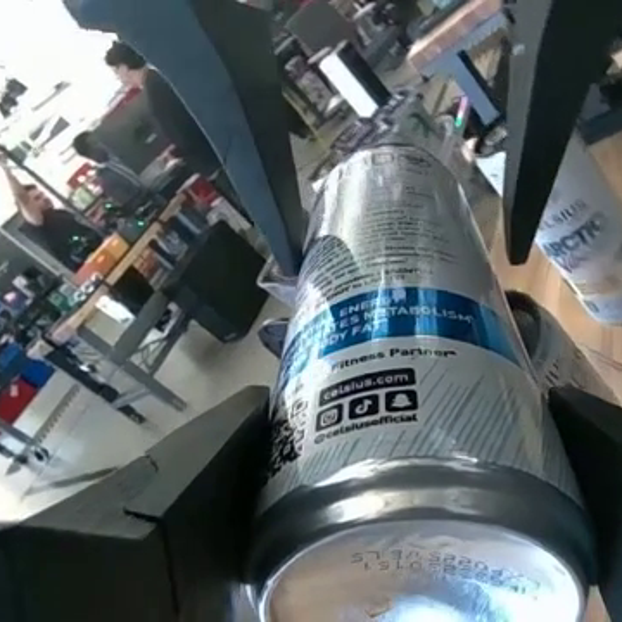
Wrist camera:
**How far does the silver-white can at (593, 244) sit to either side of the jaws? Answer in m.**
0.124 meters right.

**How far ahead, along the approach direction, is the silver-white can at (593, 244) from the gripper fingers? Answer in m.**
0.235 meters along the approach axis.

